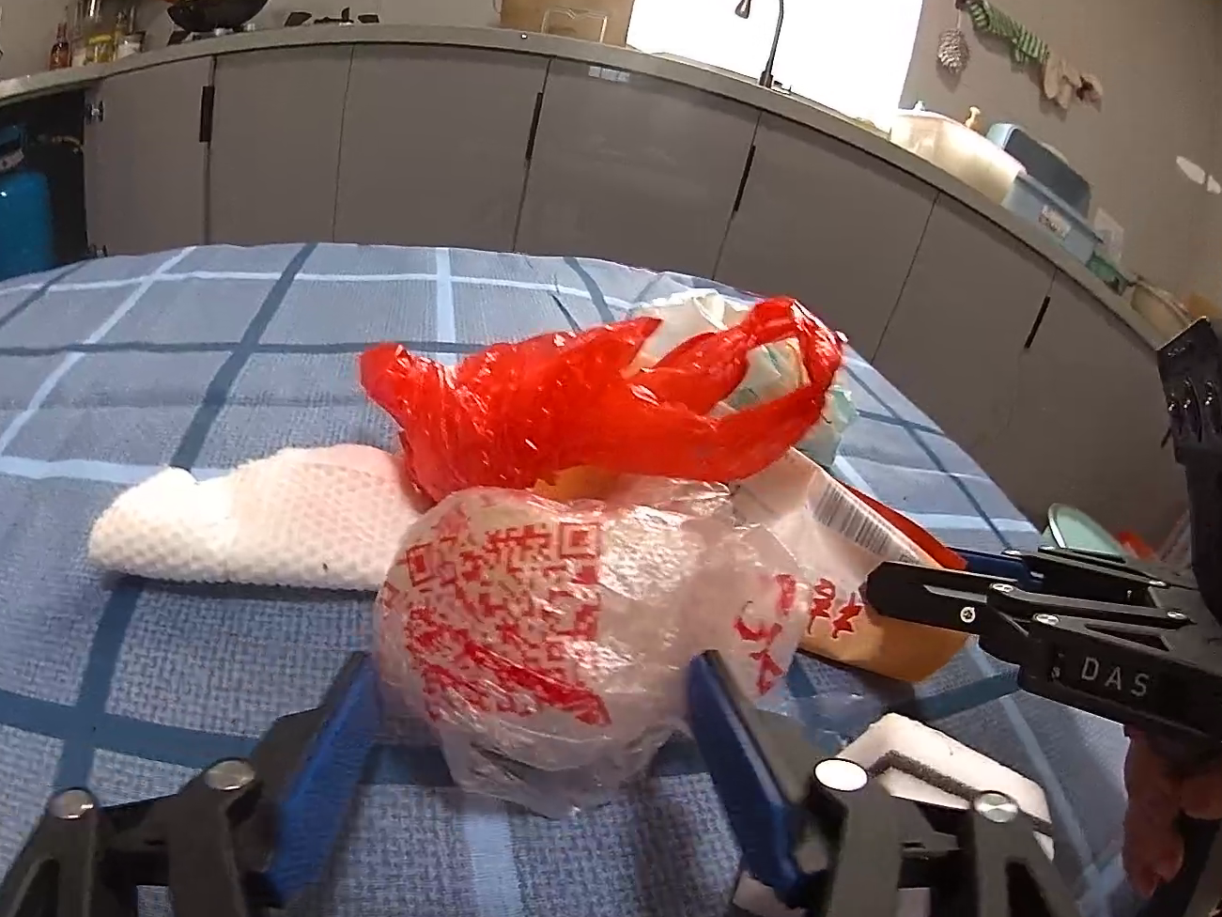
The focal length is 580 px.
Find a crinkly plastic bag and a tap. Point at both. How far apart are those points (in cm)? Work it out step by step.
Crinkly plastic bag: at (542, 630), depth ≈ 10.7 cm
Tap: at (766, 79), depth ≈ 112.3 cm
Gap across the image ≈ 134.5 cm
Depth gap = 112.3 - 10.7 = 101.6 cm
Distance = √(gap across the image² + depth gap²) = √(134.5² + 101.6²) = 168.6 cm
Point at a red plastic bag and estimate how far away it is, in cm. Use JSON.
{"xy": [532, 410], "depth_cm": 14.9}
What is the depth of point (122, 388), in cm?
22.1
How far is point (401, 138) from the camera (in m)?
1.021
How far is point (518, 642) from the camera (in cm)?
10.7
